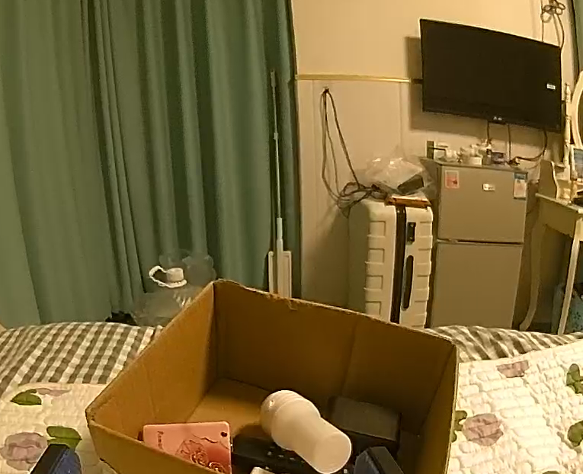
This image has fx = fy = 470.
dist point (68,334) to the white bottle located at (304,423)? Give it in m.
Straight line: 0.35 m.
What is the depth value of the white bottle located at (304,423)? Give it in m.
Depth: 0.32 m.
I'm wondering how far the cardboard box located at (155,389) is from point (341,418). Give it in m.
roughly 0.15 m
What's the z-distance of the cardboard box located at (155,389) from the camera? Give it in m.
Looks like 0.33 m.
